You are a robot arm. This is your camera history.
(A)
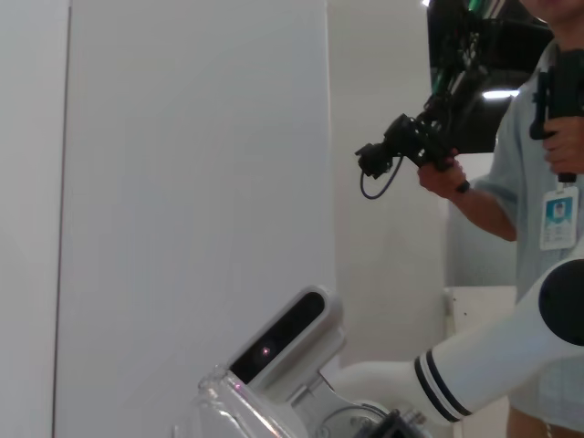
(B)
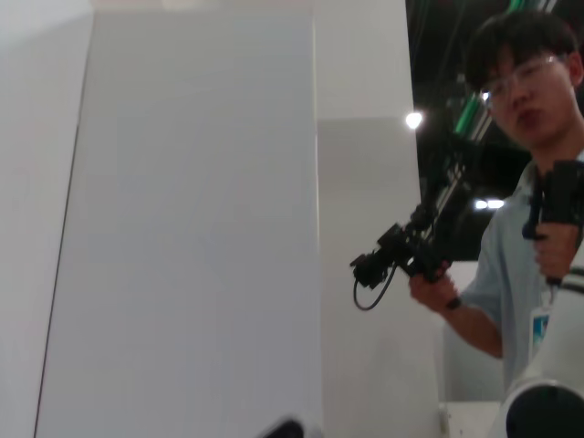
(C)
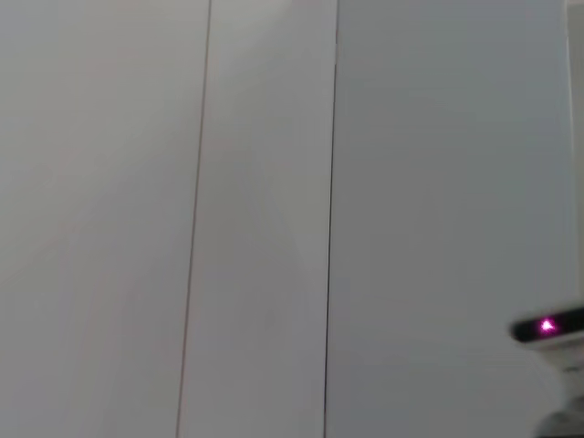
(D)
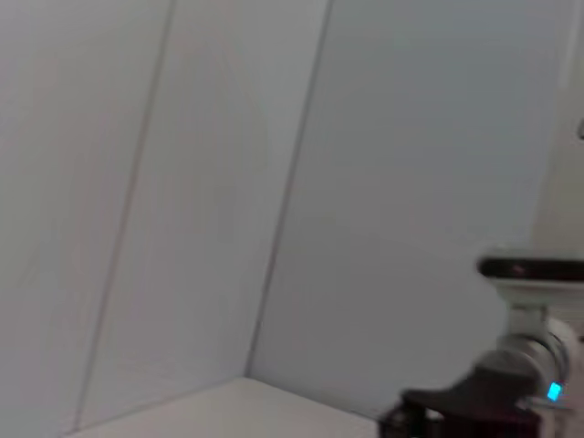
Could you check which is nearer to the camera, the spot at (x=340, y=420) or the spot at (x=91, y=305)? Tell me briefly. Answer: I'd say the spot at (x=91, y=305).
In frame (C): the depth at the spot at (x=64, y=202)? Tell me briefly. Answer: Approximately 0.51m.
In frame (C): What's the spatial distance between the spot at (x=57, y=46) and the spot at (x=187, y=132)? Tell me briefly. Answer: About 0.19m apart.
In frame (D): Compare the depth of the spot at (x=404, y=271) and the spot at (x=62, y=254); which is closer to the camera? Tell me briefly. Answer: The spot at (x=62, y=254) is nearer.
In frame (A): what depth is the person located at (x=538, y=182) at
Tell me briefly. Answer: That's 1.04m.
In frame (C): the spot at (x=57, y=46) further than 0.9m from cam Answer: Nope
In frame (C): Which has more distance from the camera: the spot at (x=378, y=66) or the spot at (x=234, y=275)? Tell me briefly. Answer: The spot at (x=378, y=66) is further away.
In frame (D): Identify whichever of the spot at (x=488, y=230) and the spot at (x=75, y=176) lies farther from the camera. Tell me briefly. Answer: The spot at (x=488, y=230).
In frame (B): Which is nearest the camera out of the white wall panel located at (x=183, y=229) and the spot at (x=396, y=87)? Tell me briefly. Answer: The white wall panel located at (x=183, y=229) sits closer.
